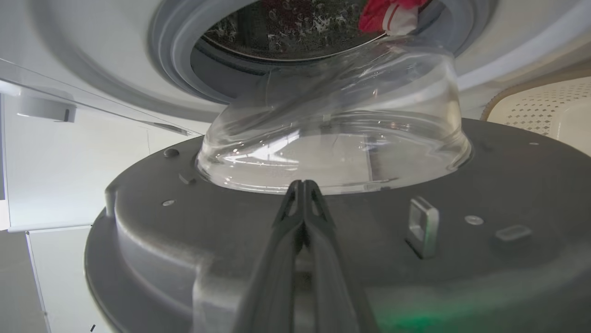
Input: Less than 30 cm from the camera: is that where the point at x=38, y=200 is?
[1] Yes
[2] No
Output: 2
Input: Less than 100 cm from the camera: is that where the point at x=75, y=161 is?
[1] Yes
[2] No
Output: 1
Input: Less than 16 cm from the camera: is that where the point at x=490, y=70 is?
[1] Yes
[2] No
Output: 2
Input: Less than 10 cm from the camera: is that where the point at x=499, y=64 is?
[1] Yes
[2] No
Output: 2
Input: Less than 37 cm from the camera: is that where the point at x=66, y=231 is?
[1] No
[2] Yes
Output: 1
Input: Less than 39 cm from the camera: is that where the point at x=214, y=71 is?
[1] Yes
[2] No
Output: 1
